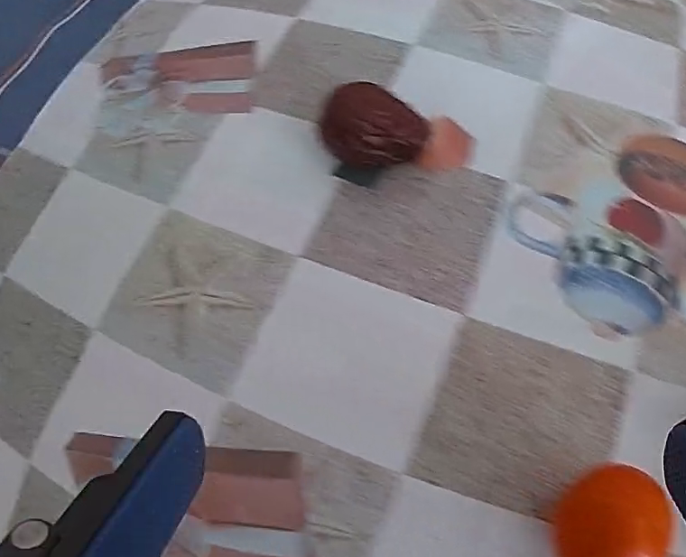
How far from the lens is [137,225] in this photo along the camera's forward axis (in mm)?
229

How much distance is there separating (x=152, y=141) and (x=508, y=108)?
6.55 inches

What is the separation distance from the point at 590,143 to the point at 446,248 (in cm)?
8.4

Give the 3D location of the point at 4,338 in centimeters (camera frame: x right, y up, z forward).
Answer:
(-15.2, -2.8, 21.3)

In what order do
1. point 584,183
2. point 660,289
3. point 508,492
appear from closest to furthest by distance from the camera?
point 508,492 → point 660,289 → point 584,183

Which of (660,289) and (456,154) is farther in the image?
(456,154)

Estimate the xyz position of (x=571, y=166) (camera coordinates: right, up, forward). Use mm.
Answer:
(96, 47, 215)

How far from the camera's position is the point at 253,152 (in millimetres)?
238

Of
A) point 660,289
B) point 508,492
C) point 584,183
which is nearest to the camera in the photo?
point 508,492

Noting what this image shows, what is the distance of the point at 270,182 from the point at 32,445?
0.148 meters

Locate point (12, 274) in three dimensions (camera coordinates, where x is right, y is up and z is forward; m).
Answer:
(-0.156, 0.000, 0.227)

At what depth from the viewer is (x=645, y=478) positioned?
13.6 centimetres

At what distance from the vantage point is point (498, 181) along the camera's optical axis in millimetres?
217

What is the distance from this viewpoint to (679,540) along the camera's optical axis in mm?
148

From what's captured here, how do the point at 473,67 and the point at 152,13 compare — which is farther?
the point at 152,13

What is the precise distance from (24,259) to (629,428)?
0.262 metres

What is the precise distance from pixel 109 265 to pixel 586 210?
19.9 cm

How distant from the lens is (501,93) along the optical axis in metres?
0.236

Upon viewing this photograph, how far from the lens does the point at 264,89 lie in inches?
9.94

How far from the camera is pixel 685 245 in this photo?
0.194 m

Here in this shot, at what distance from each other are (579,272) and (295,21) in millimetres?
194

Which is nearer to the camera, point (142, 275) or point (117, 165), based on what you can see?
point (142, 275)

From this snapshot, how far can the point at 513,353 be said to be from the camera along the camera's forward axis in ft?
0.614
